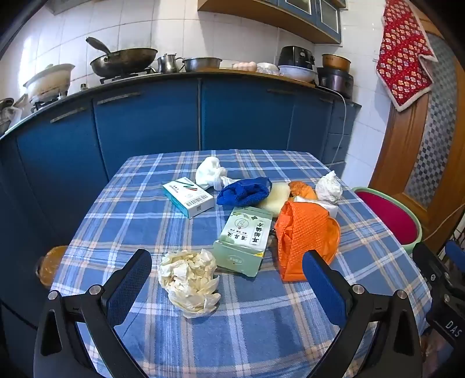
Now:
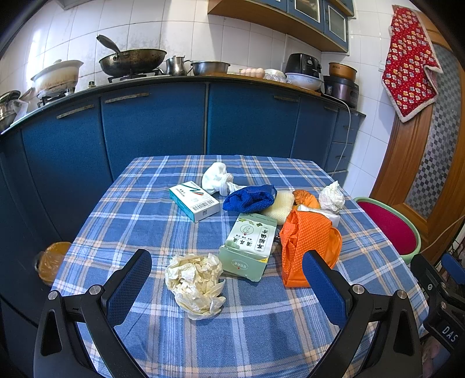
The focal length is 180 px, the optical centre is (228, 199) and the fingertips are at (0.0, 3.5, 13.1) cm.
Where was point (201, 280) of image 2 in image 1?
[194, 277]
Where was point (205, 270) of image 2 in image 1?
[197, 266]
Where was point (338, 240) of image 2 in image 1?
[336, 231]
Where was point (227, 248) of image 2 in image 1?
[221, 243]
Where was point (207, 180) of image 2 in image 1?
[201, 175]
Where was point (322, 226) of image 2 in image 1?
[318, 216]
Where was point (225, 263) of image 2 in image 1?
[220, 258]
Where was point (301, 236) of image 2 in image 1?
[296, 227]
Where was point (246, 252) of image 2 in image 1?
[242, 246]
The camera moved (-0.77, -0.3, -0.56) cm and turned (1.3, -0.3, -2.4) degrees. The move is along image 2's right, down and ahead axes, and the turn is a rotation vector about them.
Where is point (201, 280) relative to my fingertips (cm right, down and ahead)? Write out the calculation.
Same point in image 1: (194, 277)
Lens distortion: small
Corrected for the turn = (194, 277) rotated by (-1.3, 0.3, 2.4) degrees = (191, 280)
Disparity in x = 191 - 201 = -10 px
Pixels from centre = 191 - 228 = -37 px
Depth = (focal length * move right - pixels from centre * move ahead) / disparity = (180 * (-0.77) - (-37) * (-0.56)) / (-10) = (-138.6 - 20.72) / (-10) = -159.32 / (-10) = 15.9 cm
Right of the camera ≈ -2.6 cm
Down from the camera ≈ 7.9 cm
From the fingertips = (right, down, depth) - fingertips = (-2.6, 7.9, 15.9) - (0.0, 3.5, 13.1) = (-2.6, 4.4, 2.8) cm
Between the fingers? no
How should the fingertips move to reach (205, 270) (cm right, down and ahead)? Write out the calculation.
Same point in image 1: (197, 266)
Lens distortion: small
Corrected for the turn = (197, 266) rotated by (-1.3, 0.3, 2.4) degrees = (195, 269)
Disparity in x = 195 - 205 = -10 px
Pixels from centre = 195 - 228 = -33 px
Depth = (focal length * move right - pixels from centre * move ahead) / disparity = (180 * (-0.77) - (-33) * (-0.56)) / (-10) = (-138.6 - 18.48) / (-10) = -157.08 / (-10) = 15.7 cm
Right of the camera ≈ -2.2 cm
Down from the camera ≈ 6.7 cm
From the fingertips = (right, down, depth) - fingertips = (-2.2, 6.7, 15.7) - (0.0, 3.5, 13.1) = (-2.2, 3.2, 2.6) cm
Between the fingers? no
